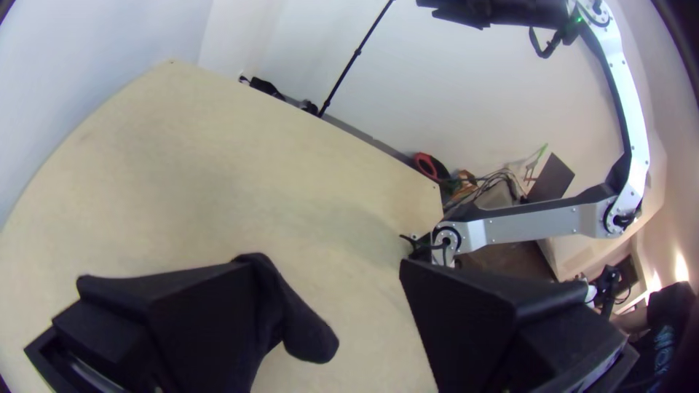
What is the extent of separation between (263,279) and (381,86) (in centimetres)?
178.3

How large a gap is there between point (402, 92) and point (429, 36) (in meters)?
0.467

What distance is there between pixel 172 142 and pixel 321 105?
167.1 cm

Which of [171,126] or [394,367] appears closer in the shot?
[394,367]

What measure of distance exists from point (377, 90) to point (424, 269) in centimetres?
179.7

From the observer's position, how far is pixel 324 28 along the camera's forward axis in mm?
1361

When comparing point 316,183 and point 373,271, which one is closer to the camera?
point 373,271

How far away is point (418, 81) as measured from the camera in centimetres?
153.3

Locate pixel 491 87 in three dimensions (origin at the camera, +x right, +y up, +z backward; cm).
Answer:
(115.5, 82.3, -141.0)

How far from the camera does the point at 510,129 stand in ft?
5.319

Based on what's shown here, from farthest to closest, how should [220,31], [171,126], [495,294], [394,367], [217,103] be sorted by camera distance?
[220,31] > [217,103] > [171,126] > [394,367] > [495,294]

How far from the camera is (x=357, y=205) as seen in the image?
0.441 metres

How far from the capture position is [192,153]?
34.5 centimetres

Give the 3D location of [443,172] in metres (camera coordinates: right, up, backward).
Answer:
(0.975, 0.252, -2.047)

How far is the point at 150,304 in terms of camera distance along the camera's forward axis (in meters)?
0.041

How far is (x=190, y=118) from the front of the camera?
37.9cm

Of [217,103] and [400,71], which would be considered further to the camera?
[400,71]

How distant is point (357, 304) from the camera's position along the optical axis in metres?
0.333

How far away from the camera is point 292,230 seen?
0.355 metres

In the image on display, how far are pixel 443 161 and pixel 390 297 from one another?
195.4 centimetres

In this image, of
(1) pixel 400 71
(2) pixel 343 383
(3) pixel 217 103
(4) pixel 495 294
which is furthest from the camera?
(1) pixel 400 71

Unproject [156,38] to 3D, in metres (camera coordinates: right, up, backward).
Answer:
(-0.440, 0.409, -0.411)

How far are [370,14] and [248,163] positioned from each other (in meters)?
1.449
